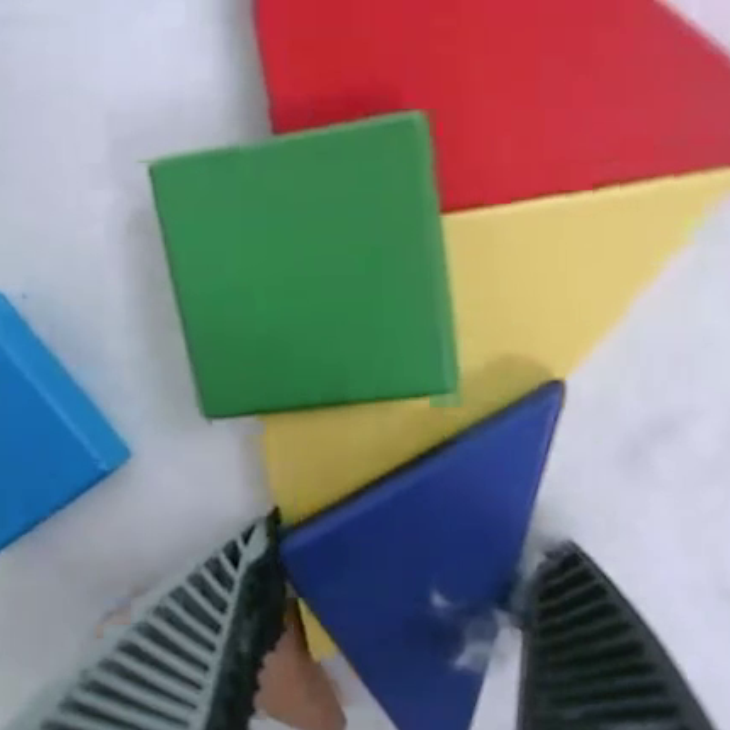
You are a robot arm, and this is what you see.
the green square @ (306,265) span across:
34 mm.
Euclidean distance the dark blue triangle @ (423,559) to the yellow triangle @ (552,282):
44 mm.
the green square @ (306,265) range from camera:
94 mm.
